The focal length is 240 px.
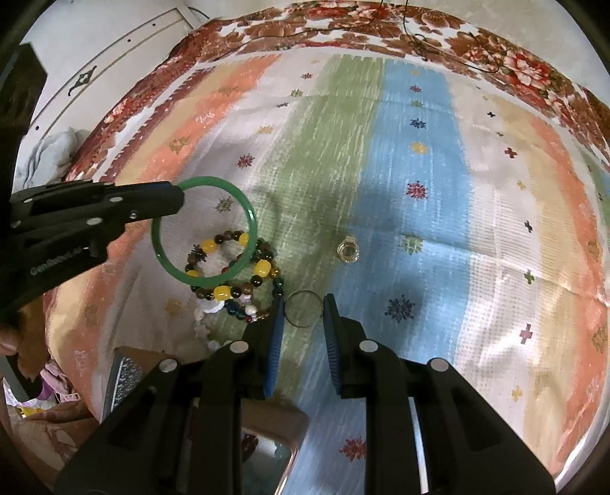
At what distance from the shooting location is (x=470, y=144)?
0.23 metres

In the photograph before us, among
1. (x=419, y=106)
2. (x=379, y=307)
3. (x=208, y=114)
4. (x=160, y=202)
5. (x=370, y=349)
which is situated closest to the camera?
(x=370, y=349)

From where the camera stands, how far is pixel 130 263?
221 millimetres

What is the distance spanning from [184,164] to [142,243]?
121mm

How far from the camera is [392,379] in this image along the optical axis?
61mm

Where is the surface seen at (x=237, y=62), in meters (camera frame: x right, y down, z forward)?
(-0.164, -0.449, 0.421)

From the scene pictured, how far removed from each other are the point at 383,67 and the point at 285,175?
0.32 metres

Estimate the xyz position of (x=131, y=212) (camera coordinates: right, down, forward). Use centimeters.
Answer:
(-9.1, -1.8, 9.8)

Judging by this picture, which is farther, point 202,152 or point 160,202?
point 202,152

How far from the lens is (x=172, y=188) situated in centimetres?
12.7

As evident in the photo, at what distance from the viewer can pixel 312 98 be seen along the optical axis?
0.987 ft

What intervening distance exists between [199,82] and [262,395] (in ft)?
2.00

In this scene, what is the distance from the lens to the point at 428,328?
15.8cm

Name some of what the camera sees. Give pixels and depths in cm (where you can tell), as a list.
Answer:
- thin silver ring [301, 308]
- mirror [263, 453]
- small gold ring [348, 250]
- striped cloth [419, 171]: 21.8 cm

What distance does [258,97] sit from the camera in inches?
12.73

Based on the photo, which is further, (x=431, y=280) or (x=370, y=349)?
(x=431, y=280)

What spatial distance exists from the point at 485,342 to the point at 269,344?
0.18 metres

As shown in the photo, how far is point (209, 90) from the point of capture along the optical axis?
37.4 centimetres
